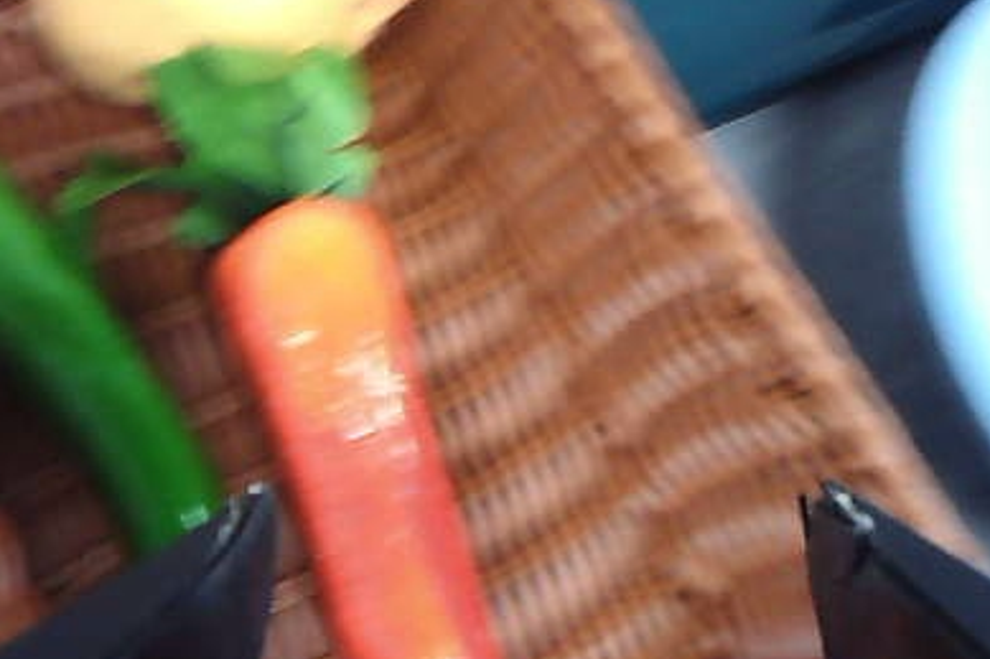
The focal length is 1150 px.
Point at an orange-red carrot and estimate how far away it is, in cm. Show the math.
Location: (309, 283)
Opposite edges: (317, 567), (462, 518)
Span in the image = sqrt((462 - 317)^2 + (567 - 518)^2) = 153 px
True span: about 3.2 cm
Depth = focal length * true span / span in the image = 1150 * 3.2 / 153 = 24.1 cm
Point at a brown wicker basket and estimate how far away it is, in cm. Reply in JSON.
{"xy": [642, 385], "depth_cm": 27.8}
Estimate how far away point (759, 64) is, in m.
0.366
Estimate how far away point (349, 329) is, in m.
0.244
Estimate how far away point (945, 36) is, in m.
0.396
